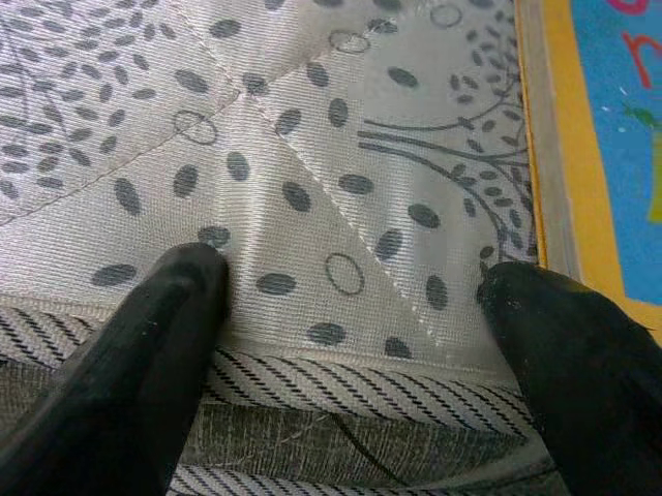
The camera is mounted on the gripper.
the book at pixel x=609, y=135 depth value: 0.114 m
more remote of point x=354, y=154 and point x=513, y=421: point x=354, y=154
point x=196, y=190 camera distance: 0.106 m
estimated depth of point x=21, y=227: 0.097 m
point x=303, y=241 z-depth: 0.102 m
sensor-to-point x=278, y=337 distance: 0.093 m
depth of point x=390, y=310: 0.097 m
